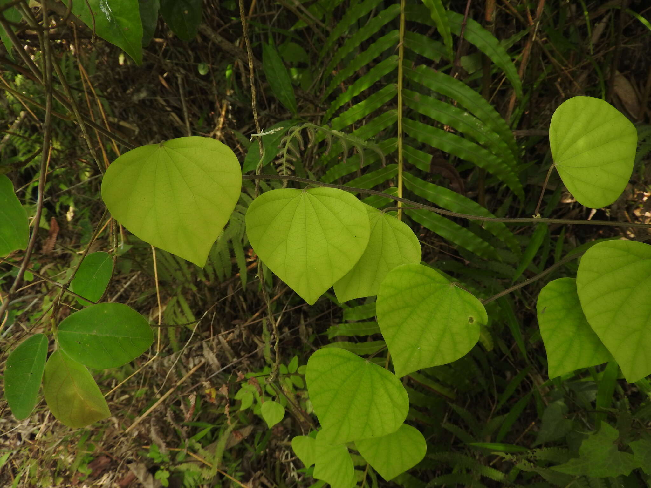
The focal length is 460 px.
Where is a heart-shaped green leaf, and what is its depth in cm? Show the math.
Location: (174, 194)
Edges: (101, 194), (239, 193)
Size in pixels = √((239 − 101)² + (194 − 193)²) = 138 px
Real size ≈ 9.4 cm
Distance = focal length × real size ÷ size in pixels = 460 × 9.4 ÷ 138 = 31.3 cm
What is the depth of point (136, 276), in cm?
90.8
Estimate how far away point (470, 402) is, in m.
0.740
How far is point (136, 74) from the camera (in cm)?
80.7
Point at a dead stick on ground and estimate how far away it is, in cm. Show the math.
Location: (164, 397)
Edges: (124, 432), (205, 360)
Size in pixels = √((205 − 124)² + (432 − 360)²) = 108 px
Real size ≈ 19.2 cm
Distance = focal length × real size ÷ size in pixels = 460 × 19.2 ÷ 108 = 81.8 cm
